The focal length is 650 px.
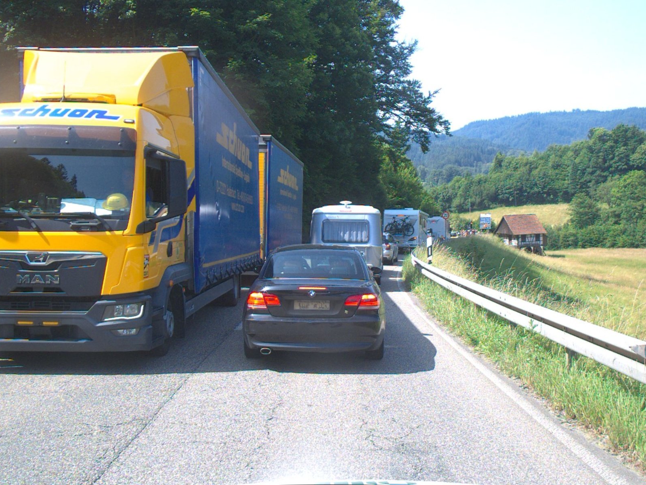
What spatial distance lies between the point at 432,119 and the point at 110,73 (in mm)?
63751

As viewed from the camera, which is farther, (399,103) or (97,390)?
(399,103)

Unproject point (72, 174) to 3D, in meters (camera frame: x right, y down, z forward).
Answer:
(-3.70, -0.96, 9.65)

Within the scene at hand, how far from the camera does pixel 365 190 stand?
67982 mm

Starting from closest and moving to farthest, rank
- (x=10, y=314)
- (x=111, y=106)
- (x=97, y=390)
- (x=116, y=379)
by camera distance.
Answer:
(x=97, y=390) → (x=116, y=379) → (x=10, y=314) → (x=111, y=106)

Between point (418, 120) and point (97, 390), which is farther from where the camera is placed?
point (418, 120)

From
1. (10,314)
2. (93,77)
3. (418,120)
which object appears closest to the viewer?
(10,314)

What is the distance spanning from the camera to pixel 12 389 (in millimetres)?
6541

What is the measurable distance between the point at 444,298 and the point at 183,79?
634cm

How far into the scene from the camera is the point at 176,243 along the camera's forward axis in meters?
8.55

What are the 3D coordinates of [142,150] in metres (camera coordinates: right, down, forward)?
(-2.09, -1.01, 7.56)

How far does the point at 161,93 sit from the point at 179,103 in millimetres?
526

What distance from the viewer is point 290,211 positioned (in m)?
22.0

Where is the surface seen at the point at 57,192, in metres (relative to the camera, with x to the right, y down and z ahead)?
(-3.53, -0.63, 8.73)

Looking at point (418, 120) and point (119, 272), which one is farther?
point (418, 120)

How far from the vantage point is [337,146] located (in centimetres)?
4483

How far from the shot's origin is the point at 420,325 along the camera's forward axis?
10887mm

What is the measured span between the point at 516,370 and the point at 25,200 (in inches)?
260

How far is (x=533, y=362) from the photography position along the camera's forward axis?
703 centimetres

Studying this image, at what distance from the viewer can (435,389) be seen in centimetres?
656

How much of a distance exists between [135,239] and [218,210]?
339 centimetres

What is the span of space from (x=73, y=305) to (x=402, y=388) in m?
3.83

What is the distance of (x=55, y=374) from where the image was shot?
7219mm
